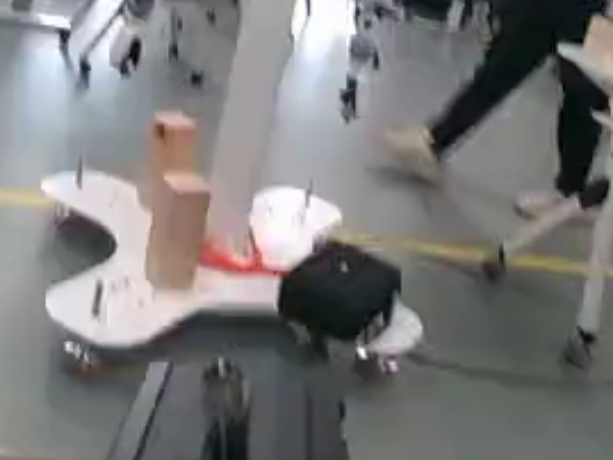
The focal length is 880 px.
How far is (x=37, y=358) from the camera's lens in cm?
185.9

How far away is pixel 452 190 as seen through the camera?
11.028ft

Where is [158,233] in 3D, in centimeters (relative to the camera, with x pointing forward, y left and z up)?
(193.7, 32.4, -0.5)

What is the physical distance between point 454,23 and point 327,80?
97.06 inches

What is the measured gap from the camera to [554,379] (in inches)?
88.31

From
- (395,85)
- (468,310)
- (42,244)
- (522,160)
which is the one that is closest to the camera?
(42,244)

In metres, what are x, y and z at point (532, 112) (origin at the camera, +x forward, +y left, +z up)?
(4.737, -1.218, 0.637)

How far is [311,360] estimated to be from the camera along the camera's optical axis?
2078mm

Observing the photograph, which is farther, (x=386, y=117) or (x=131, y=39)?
(x=386, y=117)

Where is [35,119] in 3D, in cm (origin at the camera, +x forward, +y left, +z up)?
(307.5, 95.6, 39.1)

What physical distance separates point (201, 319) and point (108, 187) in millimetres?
508

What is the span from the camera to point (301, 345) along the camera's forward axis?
213.3 centimetres

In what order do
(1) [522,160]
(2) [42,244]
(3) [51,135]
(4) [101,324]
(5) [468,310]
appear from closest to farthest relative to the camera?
(4) [101,324] → (2) [42,244] → (5) [468,310] → (3) [51,135] → (1) [522,160]

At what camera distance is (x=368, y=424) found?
190.9cm

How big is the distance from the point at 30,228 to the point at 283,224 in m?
0.678

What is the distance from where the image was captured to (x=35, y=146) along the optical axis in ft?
9.388

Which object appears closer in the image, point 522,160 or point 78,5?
point 522,160

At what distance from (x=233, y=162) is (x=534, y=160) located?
2.184m

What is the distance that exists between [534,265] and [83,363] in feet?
5.137

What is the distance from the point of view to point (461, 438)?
1.929 meters

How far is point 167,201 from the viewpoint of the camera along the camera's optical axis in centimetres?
189.0

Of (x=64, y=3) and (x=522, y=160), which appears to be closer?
(x=522, y=160)

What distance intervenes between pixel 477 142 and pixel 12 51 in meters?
2.105
